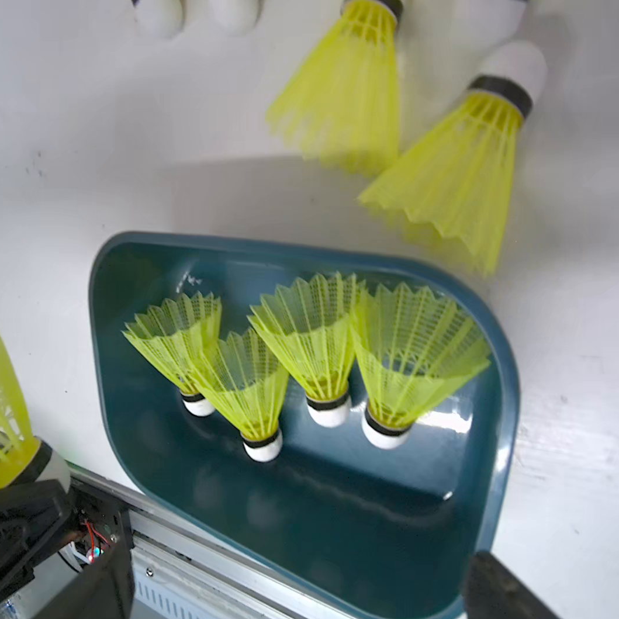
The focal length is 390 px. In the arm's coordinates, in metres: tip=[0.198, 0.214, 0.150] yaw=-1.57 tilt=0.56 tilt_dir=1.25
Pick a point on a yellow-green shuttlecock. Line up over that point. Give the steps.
Yellow-green shuttlecock: at (441, 193)
Where the gripper would land: (402, 408)
Error right in the image: about 0.009 m
Error up in the image: about 0.085 m
Image right, in the arm's axes = (cos(yaw), sin(yaw)) = (cos(-1.57), sin(-1.57)) = (0.001, -1.000)
Image up, in the arm's axes = (-sin(yaw), cos(yaw)) = (1.000, 0.001)
Move = error right * image right + error up * image up = 0.009 * (0.001, -1.000) + 0.085 * (1.000, 0.001) = (0.085, -0.009) m
New position = tip + move = (0.198, 0.214) + (0.085, -0.009) = (0.283, 0.205) m
Distance to move = sqrt(0.085^2 + (-0.009)^2) = 0.085 m
Already lined up (within 0.02 m)? 0.085 >= 0.02, so no
